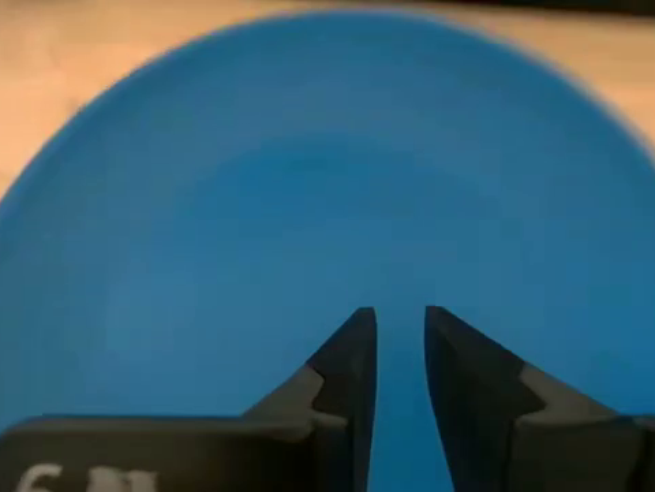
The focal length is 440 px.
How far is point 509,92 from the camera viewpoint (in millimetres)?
162

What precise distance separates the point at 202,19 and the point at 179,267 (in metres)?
0.11

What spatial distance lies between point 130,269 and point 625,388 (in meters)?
0.17

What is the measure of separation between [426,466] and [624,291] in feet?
0.29

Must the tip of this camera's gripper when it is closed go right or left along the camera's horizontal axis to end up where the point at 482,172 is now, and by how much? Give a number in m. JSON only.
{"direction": "right", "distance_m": 0.040}

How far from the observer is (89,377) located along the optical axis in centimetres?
15.2

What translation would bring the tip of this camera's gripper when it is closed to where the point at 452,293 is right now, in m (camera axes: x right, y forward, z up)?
(0.027, 0.041, 0.004)

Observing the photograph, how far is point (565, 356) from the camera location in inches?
5.42

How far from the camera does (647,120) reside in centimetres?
16.5

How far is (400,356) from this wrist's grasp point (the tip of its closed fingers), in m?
0.04

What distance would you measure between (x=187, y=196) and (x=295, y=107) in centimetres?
5.3

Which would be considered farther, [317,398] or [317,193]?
[317,193]

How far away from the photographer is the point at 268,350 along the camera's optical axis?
0.15 meters

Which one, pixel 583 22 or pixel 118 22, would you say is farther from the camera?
pixel 118 22

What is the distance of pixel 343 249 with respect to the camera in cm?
15.9

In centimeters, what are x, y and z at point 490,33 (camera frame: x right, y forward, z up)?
(6.9, 18.2, 8.9)

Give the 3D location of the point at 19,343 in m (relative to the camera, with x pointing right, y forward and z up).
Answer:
(-0.104, 0.154, -0.033)

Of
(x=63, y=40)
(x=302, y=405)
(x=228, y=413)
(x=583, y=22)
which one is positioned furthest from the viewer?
(x=63, y=40)

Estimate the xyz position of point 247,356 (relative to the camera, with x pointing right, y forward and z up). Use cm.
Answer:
(-2.7, 15.2, -3.8)

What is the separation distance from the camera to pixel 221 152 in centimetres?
17.0

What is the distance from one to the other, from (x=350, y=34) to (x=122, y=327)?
135 millimetres

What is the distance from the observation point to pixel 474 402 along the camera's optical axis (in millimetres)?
65

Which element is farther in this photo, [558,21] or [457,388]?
[558,21]

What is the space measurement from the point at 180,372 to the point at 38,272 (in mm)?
64

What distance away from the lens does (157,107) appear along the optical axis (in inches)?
6.71

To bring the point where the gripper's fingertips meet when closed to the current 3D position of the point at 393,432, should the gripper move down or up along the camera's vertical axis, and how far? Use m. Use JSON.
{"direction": "down", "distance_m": 0.039}

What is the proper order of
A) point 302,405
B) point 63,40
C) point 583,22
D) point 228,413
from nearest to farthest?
point 302,405 < point 228,413 < point 583,22 < point 63,40
